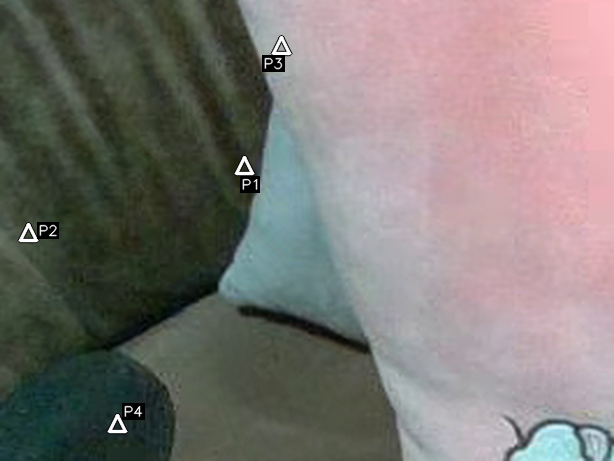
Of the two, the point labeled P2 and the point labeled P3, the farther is the point labeled P2.
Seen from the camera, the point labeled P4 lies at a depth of 0.087 metres.
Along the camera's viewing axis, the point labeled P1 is 0.676 metres out.
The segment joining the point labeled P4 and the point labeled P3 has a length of 0.315 metres.
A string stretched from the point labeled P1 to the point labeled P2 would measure 0.151 metres.
